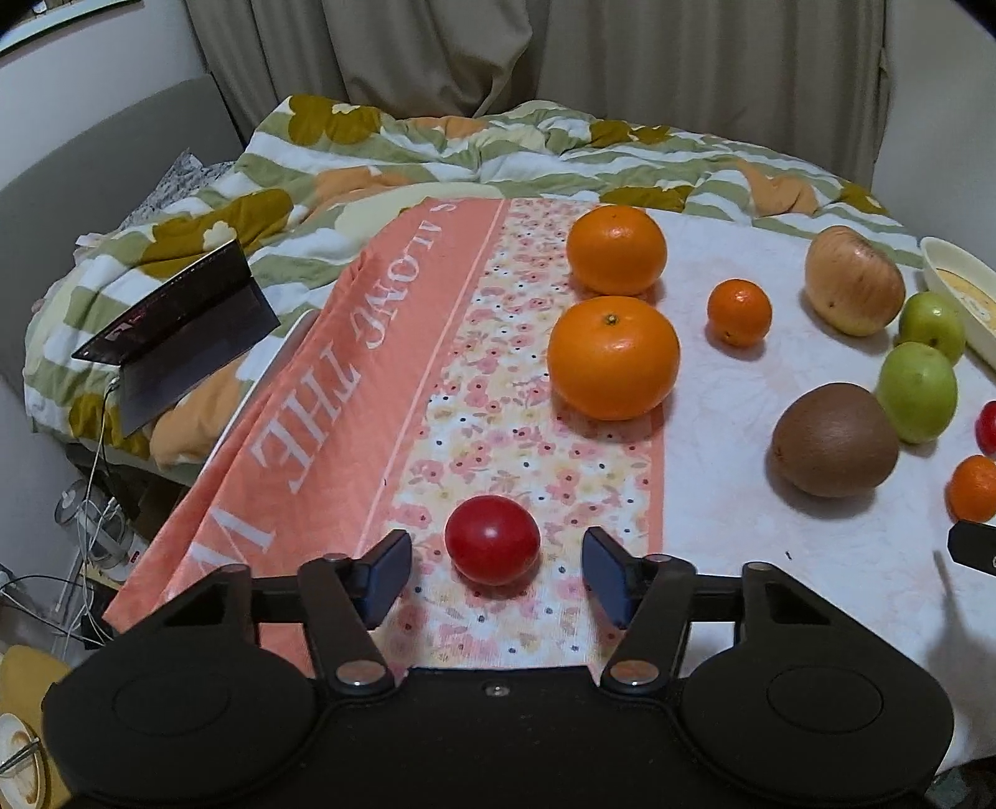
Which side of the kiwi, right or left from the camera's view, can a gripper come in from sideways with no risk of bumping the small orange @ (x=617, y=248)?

Right

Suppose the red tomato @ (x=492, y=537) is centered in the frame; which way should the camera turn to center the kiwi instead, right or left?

Right

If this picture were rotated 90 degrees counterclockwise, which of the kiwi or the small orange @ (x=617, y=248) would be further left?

The small orange

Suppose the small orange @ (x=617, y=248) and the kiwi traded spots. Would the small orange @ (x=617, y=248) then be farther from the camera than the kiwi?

No

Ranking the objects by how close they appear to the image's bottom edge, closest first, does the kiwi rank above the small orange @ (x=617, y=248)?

Yes

